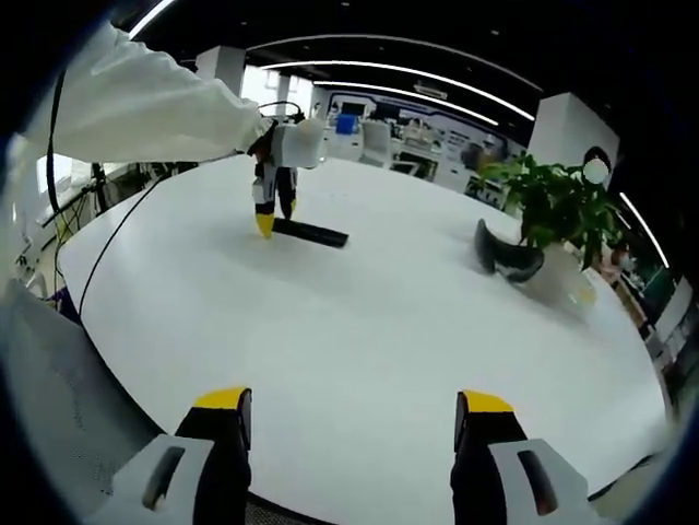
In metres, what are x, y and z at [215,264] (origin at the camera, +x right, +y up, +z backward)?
(-0.207, 0.027, -0.310)

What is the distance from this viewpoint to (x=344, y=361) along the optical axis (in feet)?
0.758

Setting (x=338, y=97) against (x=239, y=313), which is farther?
(x=338, y=97)

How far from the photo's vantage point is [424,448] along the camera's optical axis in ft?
0.540

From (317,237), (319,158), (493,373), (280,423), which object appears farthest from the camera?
(317,237)

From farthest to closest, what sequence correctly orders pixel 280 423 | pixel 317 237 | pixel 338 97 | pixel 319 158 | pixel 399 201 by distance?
pixel 338 97 → pixel 399 201 → pixel 317 237 → pixel 319 158 → pixel 280 423

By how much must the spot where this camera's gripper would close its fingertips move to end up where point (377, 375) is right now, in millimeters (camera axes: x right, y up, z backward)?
(17, -42, -95)

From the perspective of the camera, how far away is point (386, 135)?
1.618 meters

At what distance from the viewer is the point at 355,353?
0.790 ft

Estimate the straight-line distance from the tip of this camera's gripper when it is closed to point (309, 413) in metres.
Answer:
0.096

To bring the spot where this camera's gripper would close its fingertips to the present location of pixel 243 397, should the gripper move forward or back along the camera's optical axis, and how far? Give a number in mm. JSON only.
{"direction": "back", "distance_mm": 39}

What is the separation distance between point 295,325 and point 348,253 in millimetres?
173

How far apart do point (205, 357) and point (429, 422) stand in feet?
0.782

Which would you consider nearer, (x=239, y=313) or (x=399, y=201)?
(x=239, y=313)

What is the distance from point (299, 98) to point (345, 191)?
17.237 ft

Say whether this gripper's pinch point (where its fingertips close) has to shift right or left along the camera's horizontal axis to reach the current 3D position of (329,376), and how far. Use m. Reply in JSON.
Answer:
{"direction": "left", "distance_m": 0.032}

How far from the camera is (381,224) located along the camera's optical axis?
48.9cm

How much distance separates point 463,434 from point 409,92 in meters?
5.643

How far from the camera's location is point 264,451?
0.473 ft

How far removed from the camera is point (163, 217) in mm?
400

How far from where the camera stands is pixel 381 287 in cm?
33.2

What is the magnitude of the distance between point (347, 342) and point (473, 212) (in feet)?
2.431

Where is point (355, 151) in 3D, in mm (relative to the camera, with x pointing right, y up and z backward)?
(56, 1406, -2199)

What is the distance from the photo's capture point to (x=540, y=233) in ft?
1.176

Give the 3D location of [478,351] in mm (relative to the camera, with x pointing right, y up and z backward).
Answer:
(171, -93, -263)

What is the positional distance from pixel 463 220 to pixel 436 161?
1.953 metres

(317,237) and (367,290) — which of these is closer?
(367,290)
